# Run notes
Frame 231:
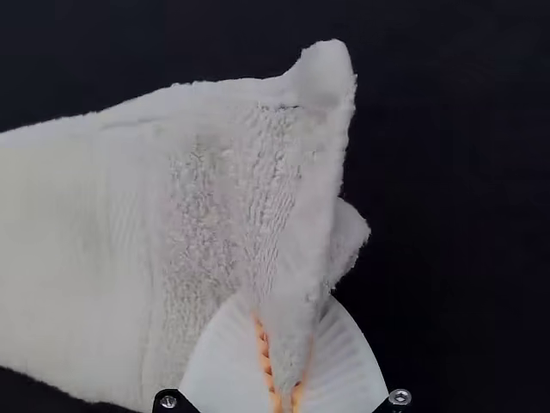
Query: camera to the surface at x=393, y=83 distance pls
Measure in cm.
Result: 17.2 centimeters.
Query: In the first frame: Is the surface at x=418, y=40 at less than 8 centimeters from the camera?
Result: No.
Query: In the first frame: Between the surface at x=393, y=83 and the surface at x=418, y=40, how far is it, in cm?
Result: 2.4 centimeters.
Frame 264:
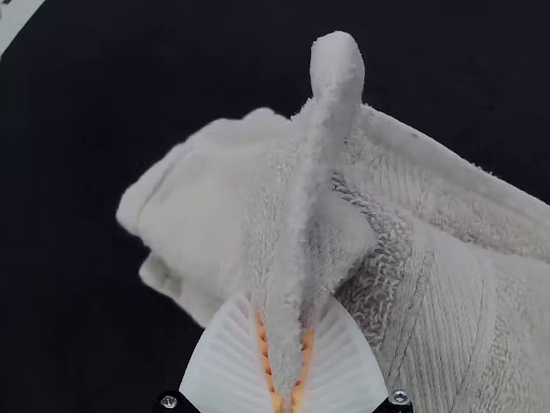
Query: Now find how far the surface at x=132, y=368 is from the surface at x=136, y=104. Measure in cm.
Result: 18.2 centimeters.
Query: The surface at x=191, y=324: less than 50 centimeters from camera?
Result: Yes.
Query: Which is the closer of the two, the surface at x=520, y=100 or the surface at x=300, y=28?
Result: The surface at x=520, y=100.
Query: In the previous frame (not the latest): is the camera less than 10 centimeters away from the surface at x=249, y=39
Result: No.
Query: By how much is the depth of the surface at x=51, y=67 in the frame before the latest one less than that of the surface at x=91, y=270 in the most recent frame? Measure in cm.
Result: 4.4 centimeters.
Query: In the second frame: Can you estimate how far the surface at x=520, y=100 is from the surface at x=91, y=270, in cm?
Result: 26.8 centimeters.
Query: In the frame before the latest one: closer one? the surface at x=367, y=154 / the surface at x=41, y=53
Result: The surface at x=367, y=154.
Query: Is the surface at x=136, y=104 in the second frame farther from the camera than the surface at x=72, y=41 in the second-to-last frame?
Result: Yes.
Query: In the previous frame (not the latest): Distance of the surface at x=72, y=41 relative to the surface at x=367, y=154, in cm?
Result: 17.4 centimeters.
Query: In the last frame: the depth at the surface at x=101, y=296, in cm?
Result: 25.7 centimeters.
